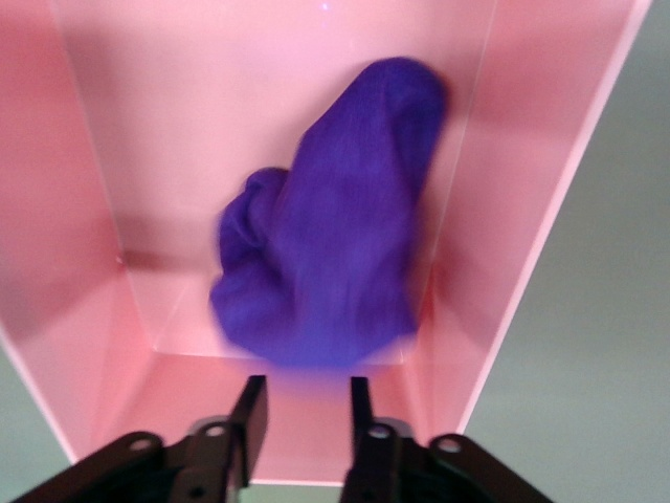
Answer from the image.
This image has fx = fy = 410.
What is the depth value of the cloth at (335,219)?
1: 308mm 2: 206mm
2: 206mm
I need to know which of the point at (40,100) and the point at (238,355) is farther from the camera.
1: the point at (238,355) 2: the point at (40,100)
1: the point at (238,355)
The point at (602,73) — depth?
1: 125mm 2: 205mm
1: 125mm
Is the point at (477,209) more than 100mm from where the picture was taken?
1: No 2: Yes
2: Yes
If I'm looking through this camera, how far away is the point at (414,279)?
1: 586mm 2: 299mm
2: 299mm
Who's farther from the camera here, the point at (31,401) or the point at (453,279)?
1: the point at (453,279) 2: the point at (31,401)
2: the point at (31,401)
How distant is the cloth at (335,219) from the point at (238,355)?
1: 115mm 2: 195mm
2: 195mm
